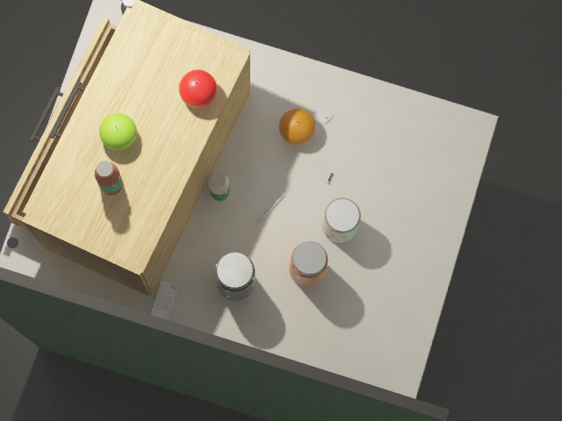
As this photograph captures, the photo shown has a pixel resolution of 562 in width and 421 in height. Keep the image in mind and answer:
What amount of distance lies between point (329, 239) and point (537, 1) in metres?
1.374

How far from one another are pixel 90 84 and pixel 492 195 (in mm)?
1479

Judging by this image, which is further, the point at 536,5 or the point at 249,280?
the point at 536,5

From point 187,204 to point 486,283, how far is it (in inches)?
48.93

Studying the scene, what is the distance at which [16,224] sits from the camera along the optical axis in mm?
2888

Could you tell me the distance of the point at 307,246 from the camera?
276.8cm

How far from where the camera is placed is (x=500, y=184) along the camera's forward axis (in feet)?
12.552

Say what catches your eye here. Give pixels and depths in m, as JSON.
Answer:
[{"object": "key", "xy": [322, 114], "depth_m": 2.967}]

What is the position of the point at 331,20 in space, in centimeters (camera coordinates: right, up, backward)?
(14.2, 53.5, -391.7)

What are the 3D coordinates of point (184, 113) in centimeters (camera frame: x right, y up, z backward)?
(-18.5, 18.7, -268.2)

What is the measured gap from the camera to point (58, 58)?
12.718ft

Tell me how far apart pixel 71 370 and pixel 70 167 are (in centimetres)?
116.7

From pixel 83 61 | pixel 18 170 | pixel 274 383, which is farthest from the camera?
pixel 18 170

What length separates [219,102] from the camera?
268.9 centimetres

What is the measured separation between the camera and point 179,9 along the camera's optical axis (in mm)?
3914

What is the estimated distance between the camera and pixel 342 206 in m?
2.816

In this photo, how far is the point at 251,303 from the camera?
288.1cm

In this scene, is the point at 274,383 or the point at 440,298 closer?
the point at 274,383
